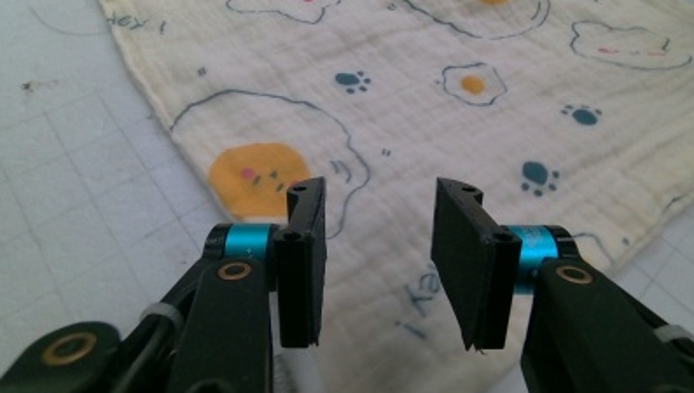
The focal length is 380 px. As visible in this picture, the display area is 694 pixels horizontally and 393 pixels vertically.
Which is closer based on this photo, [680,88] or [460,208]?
[460,208]

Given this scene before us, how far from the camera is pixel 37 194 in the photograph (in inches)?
5.03

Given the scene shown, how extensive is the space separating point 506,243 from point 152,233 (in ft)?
0.357

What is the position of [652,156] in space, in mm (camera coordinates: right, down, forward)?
(137, -18, 169)

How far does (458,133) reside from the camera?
0.162 metres

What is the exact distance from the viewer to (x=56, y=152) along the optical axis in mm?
137

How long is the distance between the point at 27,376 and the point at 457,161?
0.142 meters

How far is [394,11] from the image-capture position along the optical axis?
202 mm

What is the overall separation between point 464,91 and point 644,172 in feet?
0.276

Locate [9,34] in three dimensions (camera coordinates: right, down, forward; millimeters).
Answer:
(-149, -72, 164)

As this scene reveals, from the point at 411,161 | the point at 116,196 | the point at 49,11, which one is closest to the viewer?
the point at 116,196

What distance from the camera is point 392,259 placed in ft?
0.425

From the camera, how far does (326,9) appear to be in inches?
7.75

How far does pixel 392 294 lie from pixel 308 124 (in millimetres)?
76

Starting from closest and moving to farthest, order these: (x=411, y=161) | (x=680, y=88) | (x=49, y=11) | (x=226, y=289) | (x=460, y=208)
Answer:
1. (x=226, y=289)
2. (x=460, y=208)
3. (x=411, y=161)
4. (x=49, y=11)
5. (x=680, y=88)

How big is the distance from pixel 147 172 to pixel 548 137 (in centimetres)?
16.5

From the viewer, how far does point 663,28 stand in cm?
22.4

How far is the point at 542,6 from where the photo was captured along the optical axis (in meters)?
0.222

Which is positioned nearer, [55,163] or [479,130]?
[55,163]

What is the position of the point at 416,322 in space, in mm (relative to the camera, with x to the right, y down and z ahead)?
(22, 40, 120)

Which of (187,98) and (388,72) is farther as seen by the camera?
(388,72)

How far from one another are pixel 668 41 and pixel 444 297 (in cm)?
21.7

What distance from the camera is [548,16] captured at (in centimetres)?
21.7
